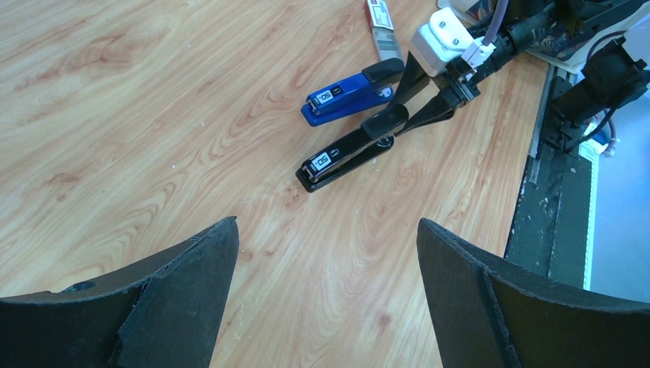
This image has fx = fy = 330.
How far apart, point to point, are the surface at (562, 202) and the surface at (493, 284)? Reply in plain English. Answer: A string stretched from the surface at (562, 202) to the surface at (493, 284) would measure 52.6 cm.
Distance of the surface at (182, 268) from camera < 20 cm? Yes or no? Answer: Yes.
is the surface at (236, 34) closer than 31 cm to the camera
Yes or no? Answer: No.
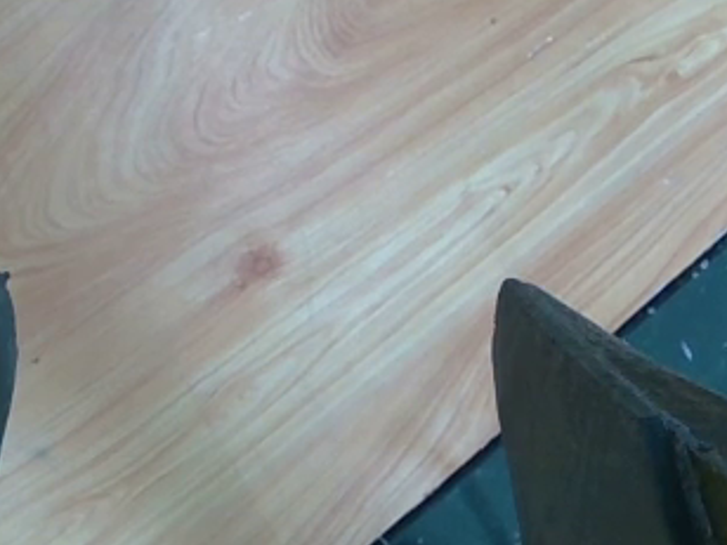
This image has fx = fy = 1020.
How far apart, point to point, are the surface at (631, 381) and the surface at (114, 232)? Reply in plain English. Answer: A string stretched from the surface at (631, 381) to the surface at (114, 232) would measure 22.1 cm.
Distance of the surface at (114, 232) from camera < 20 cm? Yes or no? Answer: No.
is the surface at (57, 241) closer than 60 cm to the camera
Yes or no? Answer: Yes.
